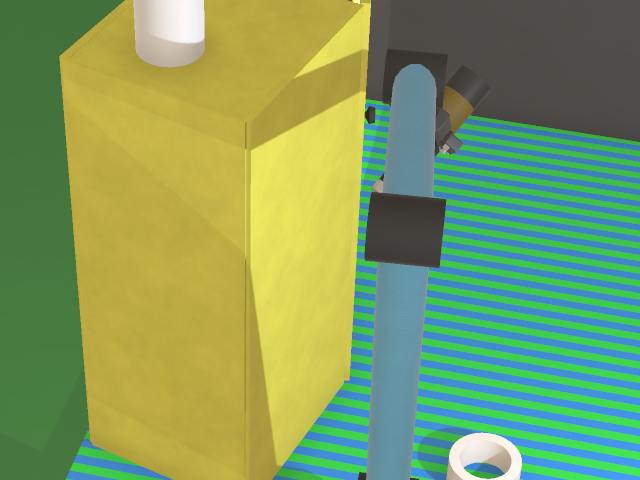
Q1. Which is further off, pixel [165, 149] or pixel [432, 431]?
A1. pixel [432, 431]

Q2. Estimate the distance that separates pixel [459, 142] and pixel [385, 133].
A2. 0.69 m

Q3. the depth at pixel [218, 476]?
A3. 2.50 m

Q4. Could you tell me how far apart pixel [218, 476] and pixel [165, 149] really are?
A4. 0.57 m

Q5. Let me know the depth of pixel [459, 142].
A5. 2.55 m

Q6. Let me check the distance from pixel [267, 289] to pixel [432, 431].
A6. 0.48 m

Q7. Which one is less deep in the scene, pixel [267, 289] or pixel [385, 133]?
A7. pixel [267, 289]

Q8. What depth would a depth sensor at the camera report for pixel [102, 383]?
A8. 2.51 m

